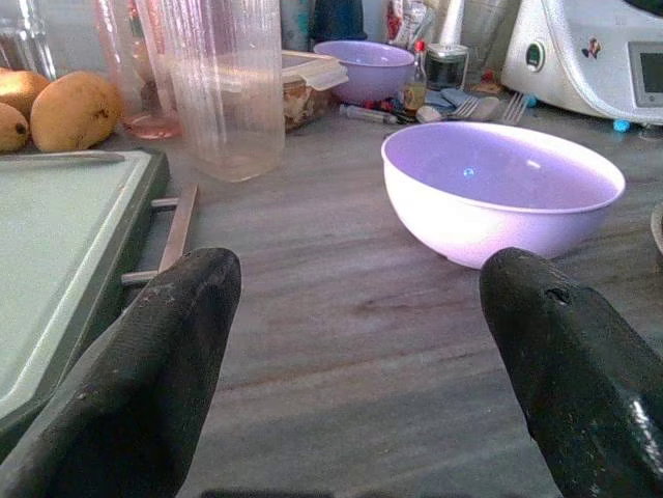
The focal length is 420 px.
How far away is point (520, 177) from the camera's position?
0.964 ft

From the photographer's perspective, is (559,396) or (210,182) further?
(210,182)

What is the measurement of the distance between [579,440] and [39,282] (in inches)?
9.36

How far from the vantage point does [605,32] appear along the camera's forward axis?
50.8cm

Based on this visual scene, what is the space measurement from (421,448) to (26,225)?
26.0 centimetres

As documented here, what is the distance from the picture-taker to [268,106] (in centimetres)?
35.6

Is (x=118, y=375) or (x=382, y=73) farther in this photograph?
(x=382, y=73)

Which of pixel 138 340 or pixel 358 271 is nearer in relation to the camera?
pixel 138 340

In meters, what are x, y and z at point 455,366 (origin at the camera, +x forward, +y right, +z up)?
(0.198, 0.058, -0.057)

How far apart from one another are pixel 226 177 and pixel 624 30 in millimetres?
516

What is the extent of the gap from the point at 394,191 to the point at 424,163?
0.068m

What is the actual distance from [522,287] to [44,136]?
42.2 cm

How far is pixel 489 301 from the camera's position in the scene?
96mm

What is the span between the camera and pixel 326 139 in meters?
0.457

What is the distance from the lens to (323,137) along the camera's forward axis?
0.463m

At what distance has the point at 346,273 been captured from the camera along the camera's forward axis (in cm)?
25.8

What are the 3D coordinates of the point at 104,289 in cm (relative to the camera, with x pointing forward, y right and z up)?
(20.9, -11.5, -2.2)

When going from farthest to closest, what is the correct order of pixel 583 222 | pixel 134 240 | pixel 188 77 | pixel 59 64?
1. pixel 59 64
2. pixel 188 77
3. pixel 134 240
4. pixel 583 222

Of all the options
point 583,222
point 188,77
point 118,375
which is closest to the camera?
point 118,375

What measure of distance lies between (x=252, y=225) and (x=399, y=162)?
4.45 inches

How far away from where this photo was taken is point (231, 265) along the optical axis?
0.096 metres

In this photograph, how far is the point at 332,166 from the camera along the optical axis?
15.65 inches

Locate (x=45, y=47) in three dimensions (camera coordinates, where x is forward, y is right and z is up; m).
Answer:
(0.501, -0.345, 0.238)
